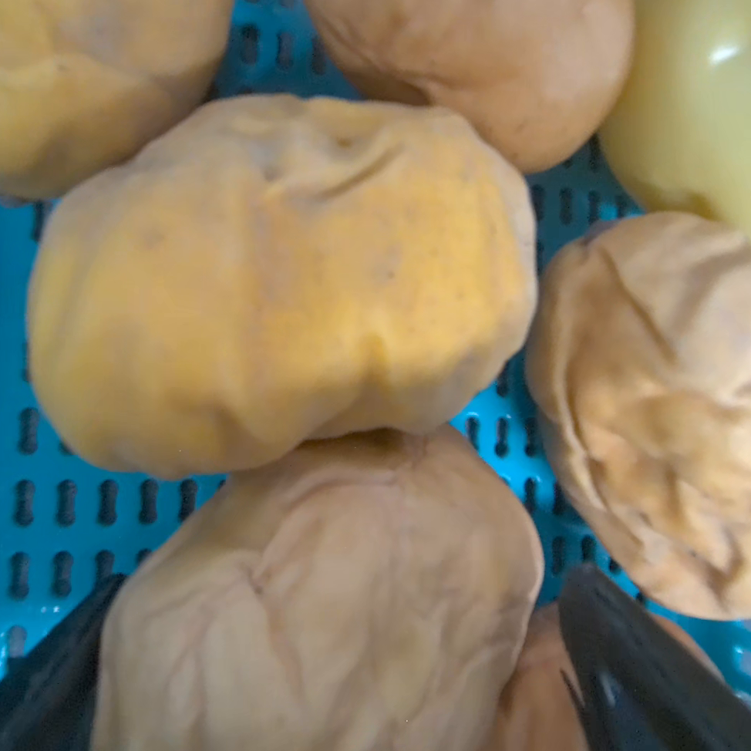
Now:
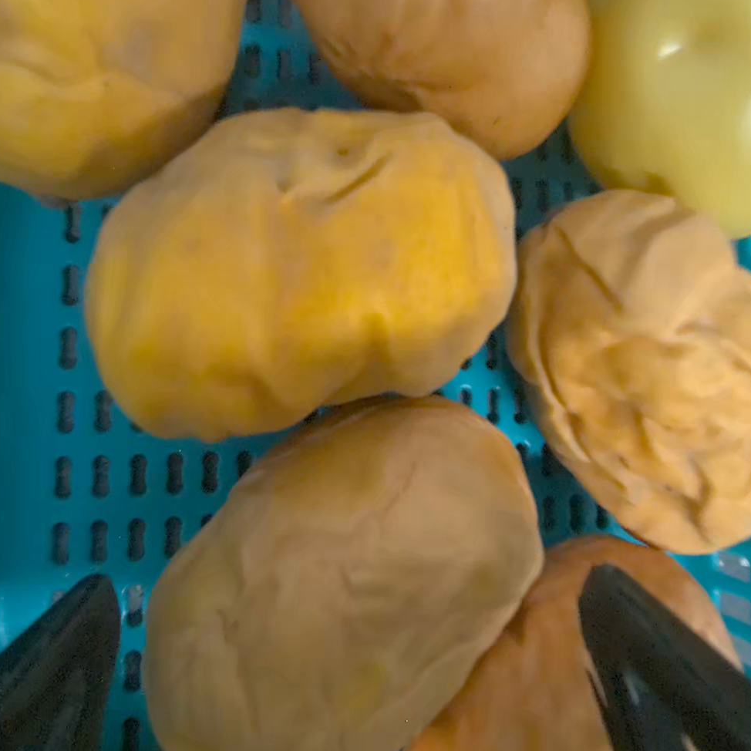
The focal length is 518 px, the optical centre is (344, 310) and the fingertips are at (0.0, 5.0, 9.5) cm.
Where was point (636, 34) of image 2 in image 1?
[686, 32]
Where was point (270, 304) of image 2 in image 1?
[245, 316]
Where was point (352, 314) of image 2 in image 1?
[347, 334]
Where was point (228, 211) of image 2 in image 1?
[200, 201]
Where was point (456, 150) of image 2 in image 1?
[477, 149]
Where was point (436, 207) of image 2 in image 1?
[452, 211]
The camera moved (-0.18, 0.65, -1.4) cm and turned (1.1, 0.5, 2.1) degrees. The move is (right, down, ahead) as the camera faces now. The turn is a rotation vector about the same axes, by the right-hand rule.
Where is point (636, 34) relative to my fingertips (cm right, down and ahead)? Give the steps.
Match in image 1: (686, 32)
Lens distortion: small
Without the rotation = (686, 32) rotated by (-1.1, -0.5, -2.1) degrees = (666, 34)
Shift in x = 666 - 636 = 30 px
Pixels from centre = 666 - 344 = 322 px
Depth = (focal length × move right - pixels from centre × move ahead) / shift = (518 × (-0.18) - 322 × (-1.4)) / 30 = (-93.24 - (-450.8)) / 30 = 357.56 / 30 = 11.9 cm
Right of the camera ≈ 6.7 cm
Down from the camera ≈ -6.0 cm
From the fingertips = (right, down, depth) - fingertips = (6.7, -6.0, 11.9) - (0.0, 5.0, 9.5) = (6.7, -11.0, 2.4) cm
Is that point where the fingertips would close? no
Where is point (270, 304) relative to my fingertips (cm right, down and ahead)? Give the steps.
Match in image 1: (245, 316)
Lens distortion: small
Without the rotation = (245, 316) rotated by (-1.1, -0.5, -2.1) degrees = (241, 330)
Shift in x = 241 - 270 = -29 px
Pixels from centre = 241 - 344 = -103 px
Depth = (focal length × move right - pixels from centre × move ahead) / shift = (518 × (-0.18) - (-103) × (-1.4)) / (-29) = (-93.24 - 144.2) / (-29) = -237.44 / (-29) = 8.2 cm
Right of the camera = (x - centre x) × depth / focal length = (270 - 344) × 8.2 / 518 = -1.2 cm
Down from the camera = (y - centre y) × depth / focal length = (304 - 310) × 8.2 / 518 = -0.1 cm
From the fingertips = (right, down, depth) - fingertips = (-1.2, -0.1, 8.2) - (0.0, 5.0, 9.5) = (-1.2, -5.1, -1.3) cm
Is that point where the fingertips would close? no
